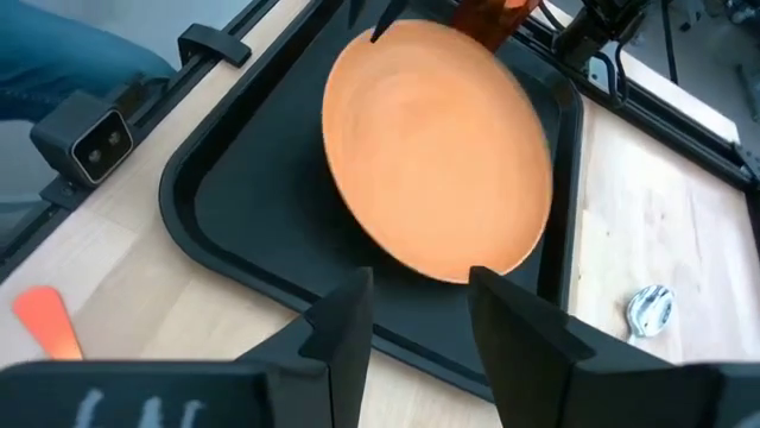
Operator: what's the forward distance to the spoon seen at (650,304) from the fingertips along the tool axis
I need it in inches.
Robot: 9.8 inches
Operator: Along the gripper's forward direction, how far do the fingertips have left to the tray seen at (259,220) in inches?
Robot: 7.6 inches
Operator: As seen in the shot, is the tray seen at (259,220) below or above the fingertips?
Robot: above
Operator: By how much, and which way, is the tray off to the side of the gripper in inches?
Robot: left 4.2 inches
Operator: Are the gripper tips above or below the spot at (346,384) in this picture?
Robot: above
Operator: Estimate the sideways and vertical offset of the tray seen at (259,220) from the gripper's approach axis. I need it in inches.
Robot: left 4.2 inches / down 2.2 inches
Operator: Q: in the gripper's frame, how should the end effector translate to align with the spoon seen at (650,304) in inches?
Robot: right 10.6 inches / down 6.8 inches
